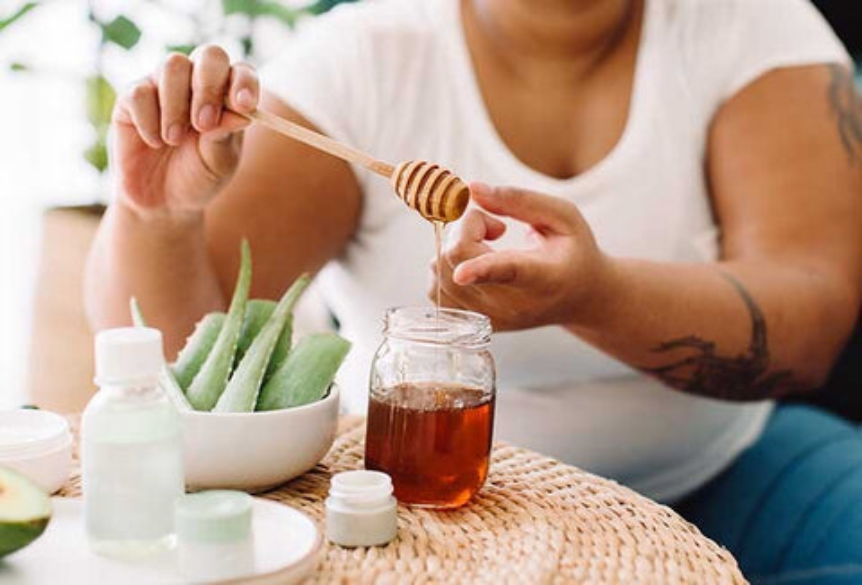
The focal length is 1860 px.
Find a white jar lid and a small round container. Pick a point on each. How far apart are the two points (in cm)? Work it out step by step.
White jar lid: at (212, 515), depth ≈ 97.2 cm
Small round container: at (361, 510), depth ≈ 104.8 cm
Difference in the image plane ≈ 7.5 cm
Depth difference = 104.8 − 97.2 = 7.6 cm
Distance = √(difference in the image plane² + depth difference²) = √(7.5² + 7.6²) = 10.7 cm
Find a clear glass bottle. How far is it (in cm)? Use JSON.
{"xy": [130, 447], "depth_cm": 99.2}
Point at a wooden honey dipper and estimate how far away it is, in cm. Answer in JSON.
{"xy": [403, 176], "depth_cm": 113.1}
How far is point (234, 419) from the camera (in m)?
1.088
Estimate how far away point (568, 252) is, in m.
1.206
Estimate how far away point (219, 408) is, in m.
1.110
